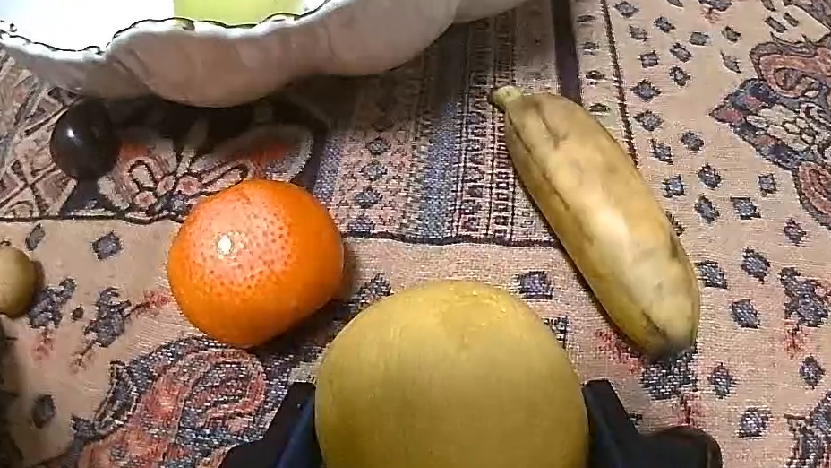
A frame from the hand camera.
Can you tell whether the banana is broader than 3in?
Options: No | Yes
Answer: No
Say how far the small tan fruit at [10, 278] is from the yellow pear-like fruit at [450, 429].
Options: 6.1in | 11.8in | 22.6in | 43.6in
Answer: 6.1in
